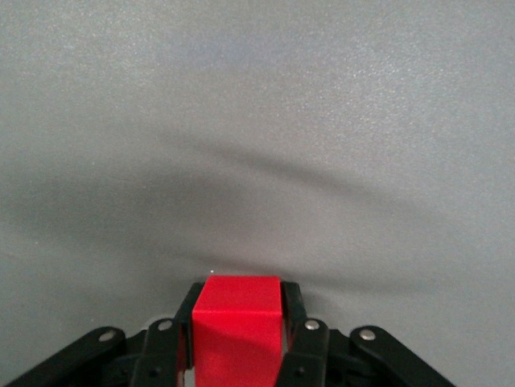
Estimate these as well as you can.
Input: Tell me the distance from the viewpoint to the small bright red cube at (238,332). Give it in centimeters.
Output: The distance from the camera to the small bright red cube at (238,332) is 12.3 centimeters.
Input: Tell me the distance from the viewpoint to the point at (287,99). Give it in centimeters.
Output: The distance from the camera to the point at (287,99) is 14.6 centimeters.
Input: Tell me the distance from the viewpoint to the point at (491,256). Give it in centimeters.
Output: The distance from the camera to the point at (491,256) is 15.6 centimeters.
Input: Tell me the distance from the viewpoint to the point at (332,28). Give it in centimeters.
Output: The distance from the camera to the point at (332,28) is 14.3 centimeters.
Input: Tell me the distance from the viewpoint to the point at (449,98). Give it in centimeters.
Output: The distance from the camera to the point at (449,98) is 14.6 centimeters.
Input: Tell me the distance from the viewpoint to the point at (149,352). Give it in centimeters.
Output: The distance from the camera to the point at (149,352) is 9.5 centimeters.
